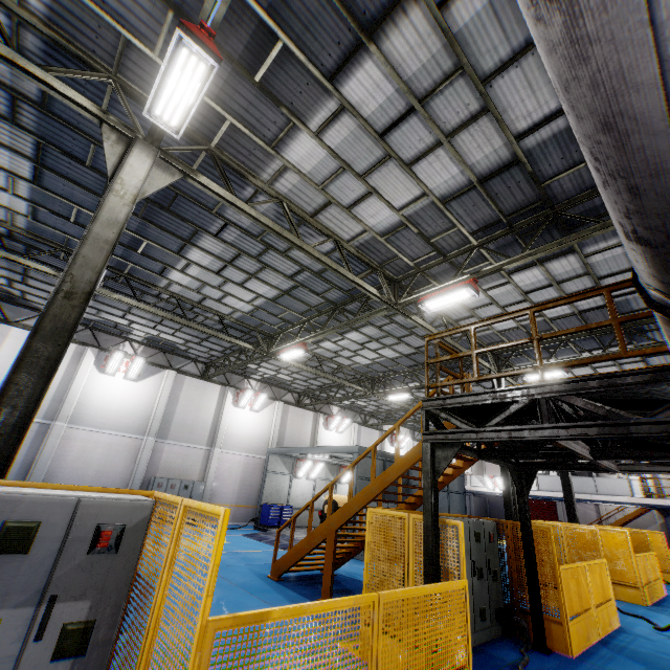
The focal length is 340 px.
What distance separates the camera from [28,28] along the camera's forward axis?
229 inches

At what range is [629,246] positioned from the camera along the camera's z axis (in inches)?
47.1

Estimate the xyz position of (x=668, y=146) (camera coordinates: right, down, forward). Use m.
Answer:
(0.74, -0.42, 0.74)

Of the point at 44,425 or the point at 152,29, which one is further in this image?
the point at 44,425

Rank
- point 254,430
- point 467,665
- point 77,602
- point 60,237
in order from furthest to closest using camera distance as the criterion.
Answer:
point 254,430 → point 60,237 → point 467,665 → point 77,602

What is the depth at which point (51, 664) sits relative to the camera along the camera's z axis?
9.15ft

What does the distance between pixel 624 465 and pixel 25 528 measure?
9509 millimetres

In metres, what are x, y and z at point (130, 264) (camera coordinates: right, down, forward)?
(-7.37, -2.54, 12.06)

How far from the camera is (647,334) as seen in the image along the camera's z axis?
1303 centimetres

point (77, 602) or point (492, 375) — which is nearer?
point (77, 602)

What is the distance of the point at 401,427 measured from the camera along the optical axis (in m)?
33.9

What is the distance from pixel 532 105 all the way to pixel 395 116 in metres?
2.46

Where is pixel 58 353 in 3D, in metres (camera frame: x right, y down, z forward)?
(-3.80, 0.25, 4.60)

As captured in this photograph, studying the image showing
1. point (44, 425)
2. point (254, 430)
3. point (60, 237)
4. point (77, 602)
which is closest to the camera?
point (77, 602)

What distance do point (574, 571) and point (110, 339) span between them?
21514mm

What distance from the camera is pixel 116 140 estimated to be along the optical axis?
19.9 ft

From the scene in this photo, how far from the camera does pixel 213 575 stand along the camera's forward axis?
2.68m

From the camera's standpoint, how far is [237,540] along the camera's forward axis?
599 inches

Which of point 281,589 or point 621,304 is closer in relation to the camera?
point 281,589

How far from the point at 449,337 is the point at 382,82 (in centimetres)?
922

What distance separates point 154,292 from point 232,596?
11200mm

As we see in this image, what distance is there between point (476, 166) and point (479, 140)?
24.2 inches

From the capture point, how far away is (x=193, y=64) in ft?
15.4
